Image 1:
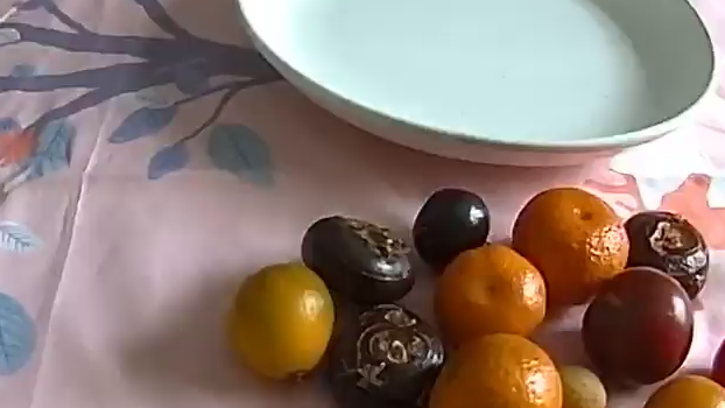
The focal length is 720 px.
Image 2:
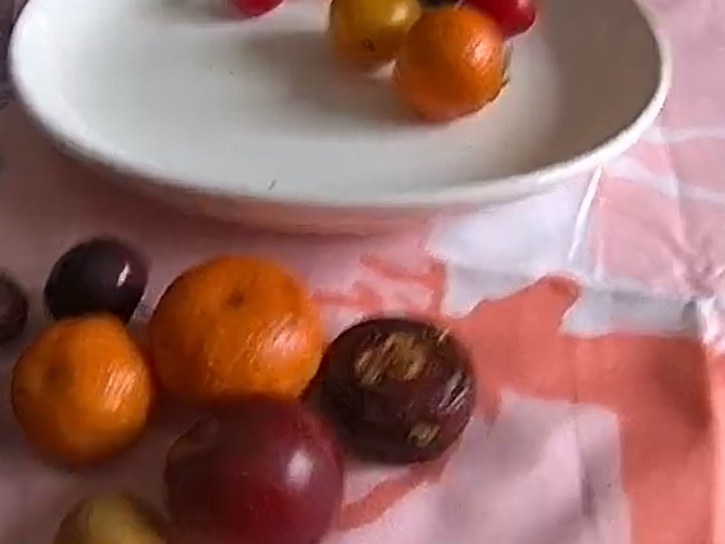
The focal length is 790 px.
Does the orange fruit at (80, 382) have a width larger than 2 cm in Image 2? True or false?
true

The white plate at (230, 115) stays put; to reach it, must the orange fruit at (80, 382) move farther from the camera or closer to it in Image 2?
farther

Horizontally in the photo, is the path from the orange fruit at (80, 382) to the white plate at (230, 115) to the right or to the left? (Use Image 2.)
right

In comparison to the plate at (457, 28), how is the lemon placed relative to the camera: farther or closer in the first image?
closer

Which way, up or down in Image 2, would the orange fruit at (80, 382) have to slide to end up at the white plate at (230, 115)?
up

